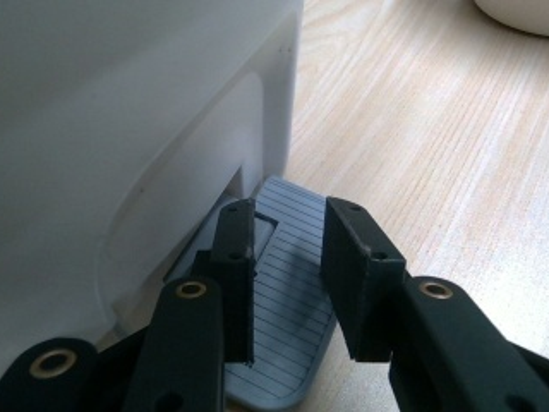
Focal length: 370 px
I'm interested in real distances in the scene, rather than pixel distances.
Quick check: how far is point column 299, row 90 from point column 364, row 272?
=> About 135 millimetres, straight-line.
Which one is farther, camera-wise: point column 364, row 272 or the grey ribbed pedal @ column 280, row 301?
=> The farther one is the grey ribbed pedal @ column 280, row 301.
Checking: how far is point column 299, row 90 from my camera right now?
=> It's 186 millimetres away.
Checking: how far is point column 380, row 30 from my camera right now?
=> 216 millimetres.
Find the distance between point column 343, row 119 and the camera.
=> 172 millimetres, roughly.
